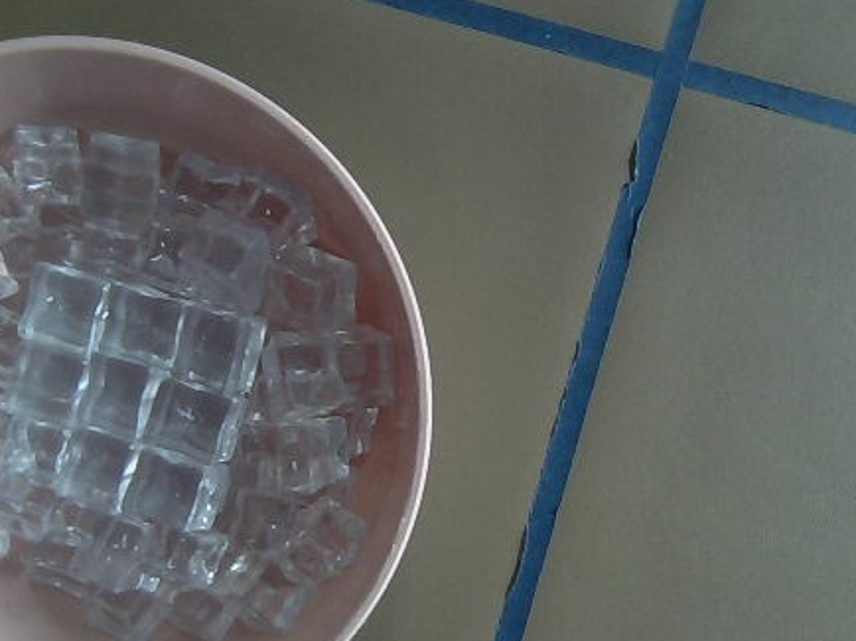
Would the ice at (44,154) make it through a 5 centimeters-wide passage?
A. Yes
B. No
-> A
